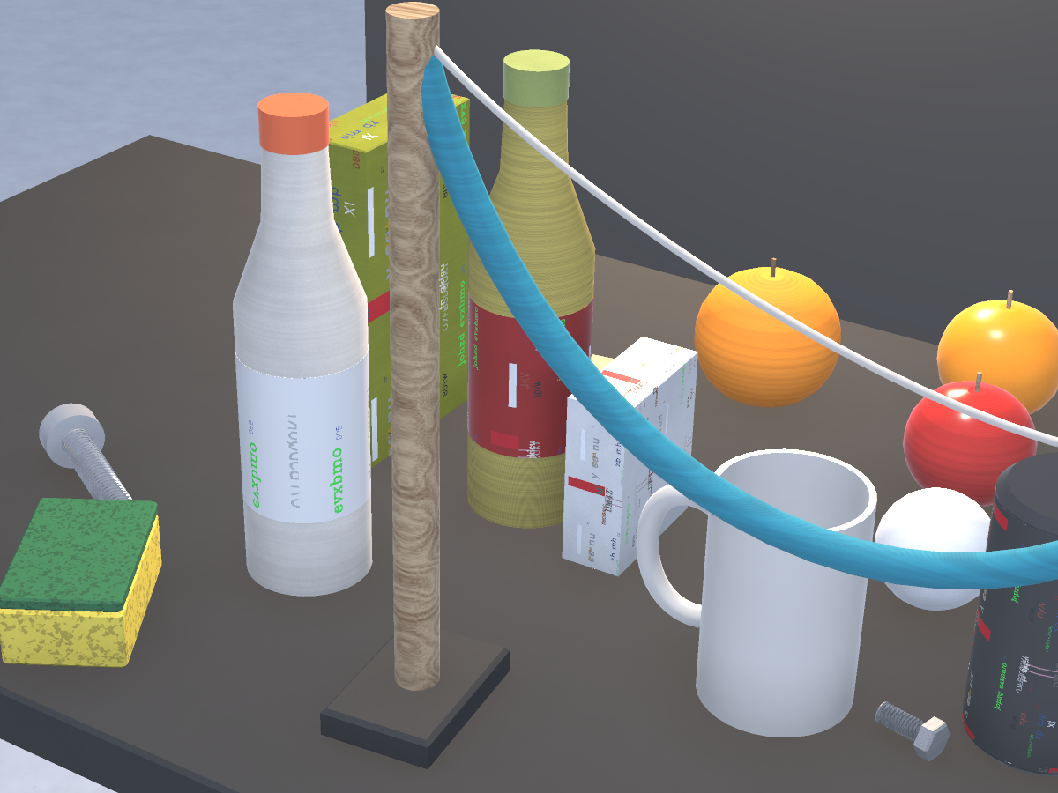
In this image, is the sponge at pixel x=80, y=582 over 46 in away from the camera? Reply YES or NO.

NO

What's the depth of the bottle at pixel x=498, y=346 in this frame? (Unit: inches) Tell me briefly.

About 38.0 in from the camera.

The bolt at pixel x=915, y=730 is it farther from camera than the spot at x=465, y=110? Reply YES or NO.

NO

